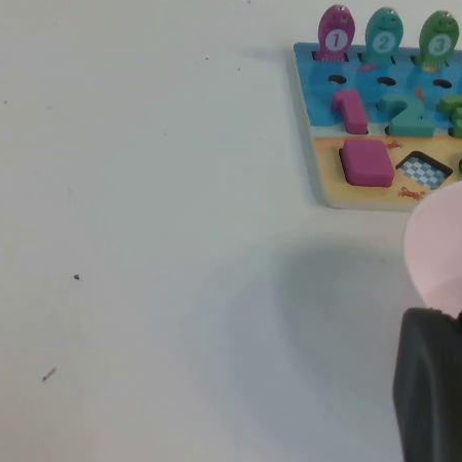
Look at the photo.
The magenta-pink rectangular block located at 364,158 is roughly 0.026 meters across.
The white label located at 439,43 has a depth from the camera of 0.438 meters.
